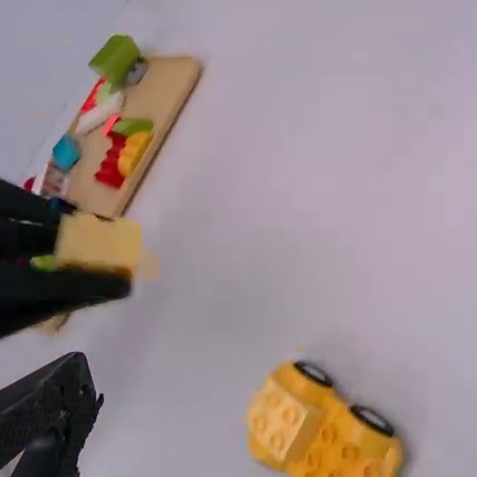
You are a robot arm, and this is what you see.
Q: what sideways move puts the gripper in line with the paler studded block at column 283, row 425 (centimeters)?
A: Left: 1.3 centimeters.
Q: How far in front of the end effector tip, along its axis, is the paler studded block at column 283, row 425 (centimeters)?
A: ~9.8 centimeters.
